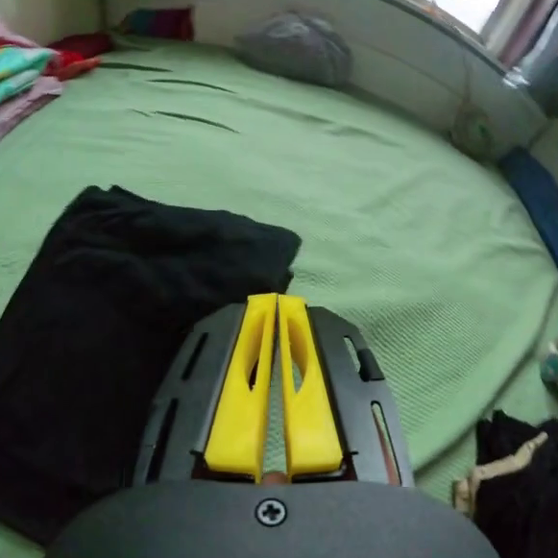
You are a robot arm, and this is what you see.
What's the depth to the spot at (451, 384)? 27 centimeters
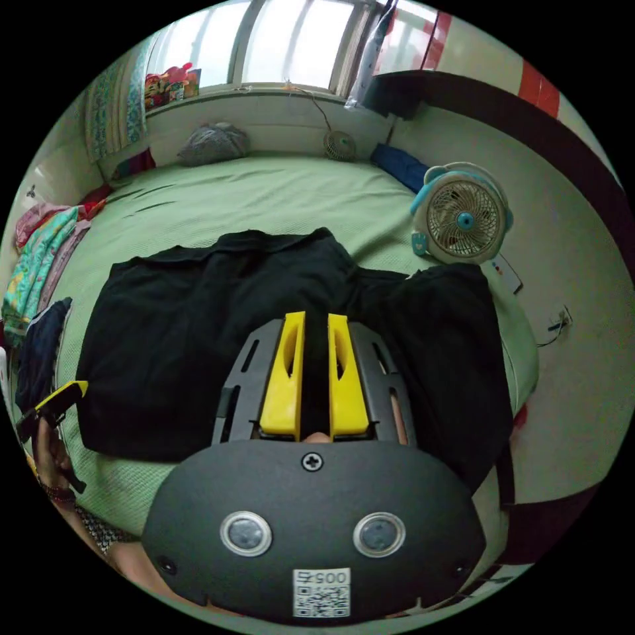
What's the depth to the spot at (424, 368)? 18 centimeters
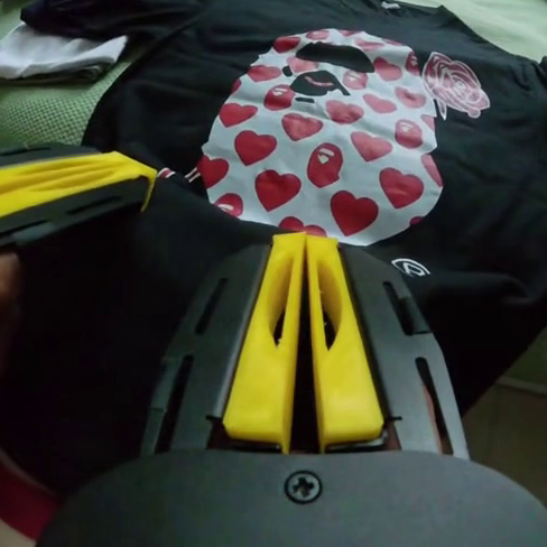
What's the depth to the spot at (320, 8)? 35 centimeters
